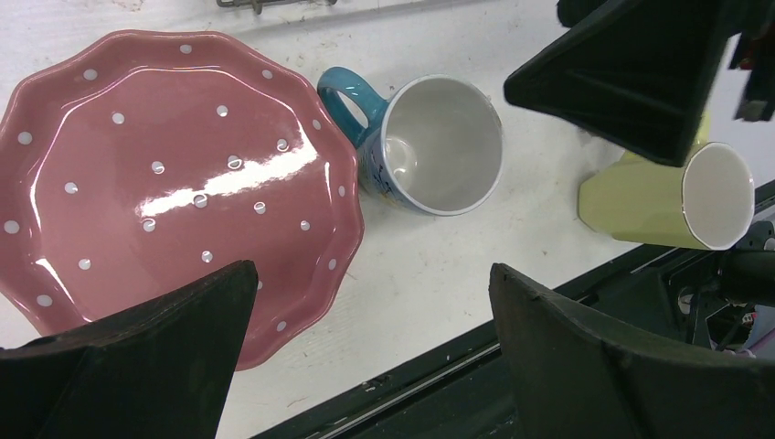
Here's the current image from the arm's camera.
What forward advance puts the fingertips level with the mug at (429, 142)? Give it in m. approx. 0.165 m
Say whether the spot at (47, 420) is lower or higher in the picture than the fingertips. lower
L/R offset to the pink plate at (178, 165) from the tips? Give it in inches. left by 4.6 in
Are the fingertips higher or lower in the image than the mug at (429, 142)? lower
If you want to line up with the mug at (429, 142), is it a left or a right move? right
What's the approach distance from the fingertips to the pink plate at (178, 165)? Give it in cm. approx. 9.0 cm
